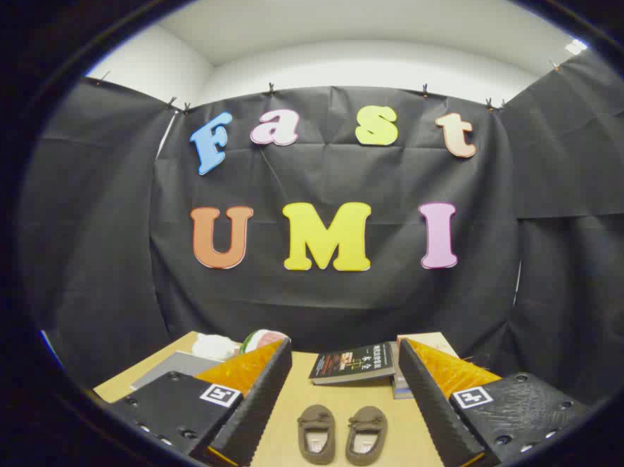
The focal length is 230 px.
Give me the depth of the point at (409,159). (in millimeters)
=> 881
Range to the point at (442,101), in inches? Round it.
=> 35
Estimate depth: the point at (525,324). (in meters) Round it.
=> 0.56
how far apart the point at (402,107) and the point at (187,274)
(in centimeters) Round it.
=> 144
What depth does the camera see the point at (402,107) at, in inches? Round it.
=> 36
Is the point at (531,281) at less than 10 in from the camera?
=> no
